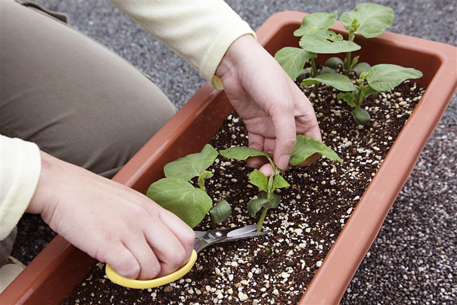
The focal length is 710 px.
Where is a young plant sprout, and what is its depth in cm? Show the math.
Location: (276, 178)
Edges: (248, 203), (321, 142)
Size in the image = √((321 - 248)² + (203 - 142)²) = 95 px
True size ≈ 9.7 cm
Distance from the camera = focal length × true size / size in the image = 710 × 9.7 / 95 = 72.5 cm
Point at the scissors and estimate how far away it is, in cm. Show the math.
Location: (197, 247)
Edges: (117, 284), (256, 224)
Size in the image = √((256 - 117)² + (284 - 224)²) = 151 px
True size ≈ 15.0 cm
Distance from the camera = focal length × true size / size in the image = 710 × 15.0 / 151 = 70.5 cm
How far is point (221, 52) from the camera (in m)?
0.754
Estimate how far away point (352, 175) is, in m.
0.770
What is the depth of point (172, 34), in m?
0.778
